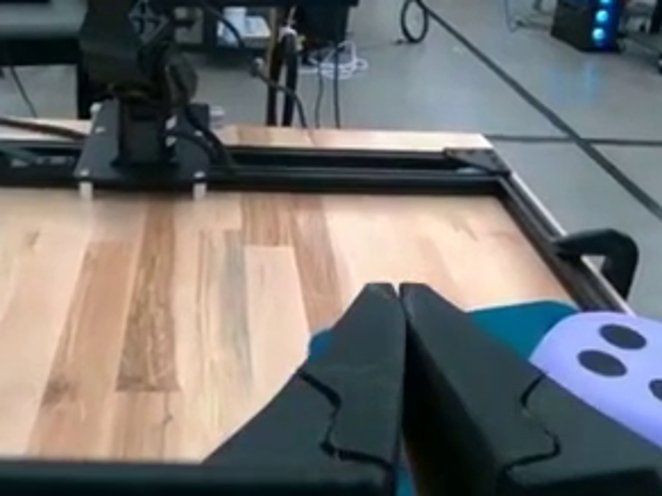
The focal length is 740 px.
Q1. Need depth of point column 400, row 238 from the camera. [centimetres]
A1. 68.2 cm

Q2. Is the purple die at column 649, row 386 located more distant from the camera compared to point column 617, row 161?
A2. No

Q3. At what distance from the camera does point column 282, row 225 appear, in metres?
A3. 0.682 m

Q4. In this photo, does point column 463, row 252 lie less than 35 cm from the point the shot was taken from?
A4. No

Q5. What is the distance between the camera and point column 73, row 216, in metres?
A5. 0.663 m

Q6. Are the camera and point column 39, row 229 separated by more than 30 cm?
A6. Yes

